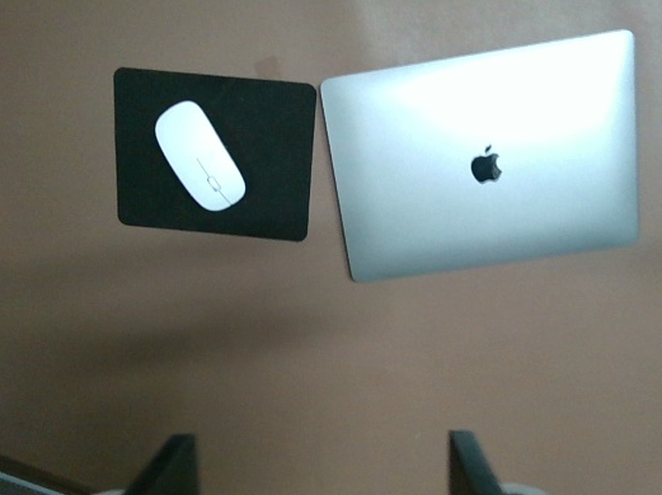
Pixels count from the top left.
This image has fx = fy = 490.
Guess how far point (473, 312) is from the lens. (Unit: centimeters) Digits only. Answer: 52.9
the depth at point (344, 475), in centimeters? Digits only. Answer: 58.7
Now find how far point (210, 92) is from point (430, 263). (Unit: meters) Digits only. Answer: 0.284
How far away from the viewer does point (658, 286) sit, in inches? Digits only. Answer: 19.9
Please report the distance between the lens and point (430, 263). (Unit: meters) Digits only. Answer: 0.517
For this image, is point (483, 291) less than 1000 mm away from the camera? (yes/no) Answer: Yes
